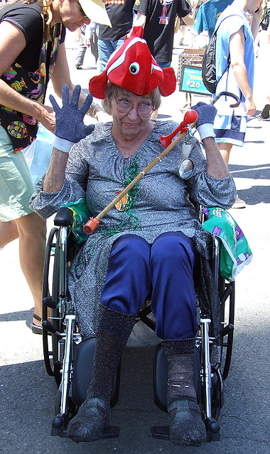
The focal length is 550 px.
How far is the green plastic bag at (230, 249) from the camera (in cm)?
239.5
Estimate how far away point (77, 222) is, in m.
2.60
